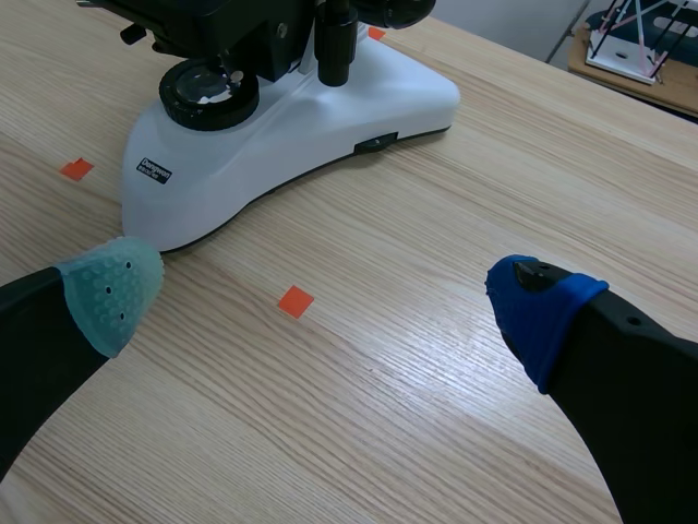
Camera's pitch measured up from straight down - 30 deg
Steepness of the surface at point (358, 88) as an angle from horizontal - 14 deg
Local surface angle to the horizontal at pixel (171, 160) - 24 deg
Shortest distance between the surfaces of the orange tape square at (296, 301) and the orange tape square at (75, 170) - 7.7 inches
